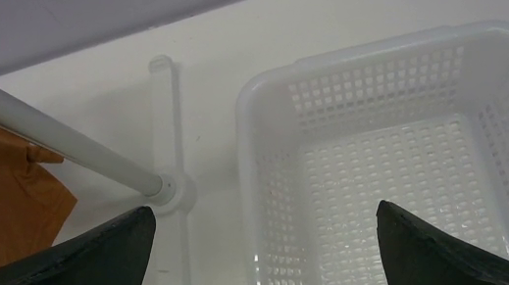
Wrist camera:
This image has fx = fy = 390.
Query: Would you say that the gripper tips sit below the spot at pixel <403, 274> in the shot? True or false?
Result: False.
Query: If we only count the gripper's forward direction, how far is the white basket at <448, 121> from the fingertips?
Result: Still 0.216 m.
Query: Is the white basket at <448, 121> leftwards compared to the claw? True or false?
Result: False
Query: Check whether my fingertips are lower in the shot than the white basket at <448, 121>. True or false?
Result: True.
